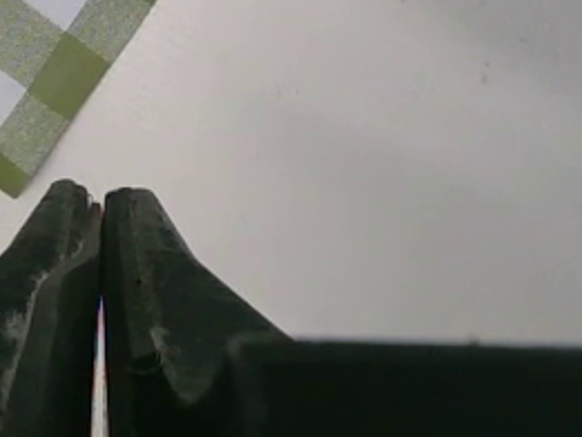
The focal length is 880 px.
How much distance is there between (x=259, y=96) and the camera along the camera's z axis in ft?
0.914

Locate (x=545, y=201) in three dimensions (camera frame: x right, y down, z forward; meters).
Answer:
(0.077, -0.006, 0.292)

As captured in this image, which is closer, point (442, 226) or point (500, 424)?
point (500, 424)

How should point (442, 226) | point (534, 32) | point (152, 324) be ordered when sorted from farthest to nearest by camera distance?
point (442, 226) → point (534, 32) → point (152, 324)

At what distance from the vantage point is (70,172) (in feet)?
0.962

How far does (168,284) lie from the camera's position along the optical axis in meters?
0.096

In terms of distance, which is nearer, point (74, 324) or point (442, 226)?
point (74, 324)

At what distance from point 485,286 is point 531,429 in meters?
0.278

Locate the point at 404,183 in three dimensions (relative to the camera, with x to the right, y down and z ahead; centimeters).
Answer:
(3.5, -1.1, 29.1)

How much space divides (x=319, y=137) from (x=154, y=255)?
0.605 ft

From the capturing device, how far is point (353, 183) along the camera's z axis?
29.2 cm

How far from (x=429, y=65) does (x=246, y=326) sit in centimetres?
20.1

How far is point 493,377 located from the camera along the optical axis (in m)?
0.035

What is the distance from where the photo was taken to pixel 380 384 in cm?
3.4

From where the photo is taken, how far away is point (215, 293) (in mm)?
94

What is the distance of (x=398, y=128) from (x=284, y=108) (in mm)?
35

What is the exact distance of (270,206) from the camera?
29.6cm

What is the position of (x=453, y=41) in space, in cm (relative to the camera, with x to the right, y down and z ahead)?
(4.8, -5.3, 26.9)

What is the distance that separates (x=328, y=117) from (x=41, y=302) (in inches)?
7.92

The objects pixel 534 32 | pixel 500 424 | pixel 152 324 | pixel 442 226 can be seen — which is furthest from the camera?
pixel 442 226

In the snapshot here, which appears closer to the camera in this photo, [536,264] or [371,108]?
[371,108]

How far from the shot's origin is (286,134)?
0.934 feet

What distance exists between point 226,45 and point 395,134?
0.196 ft
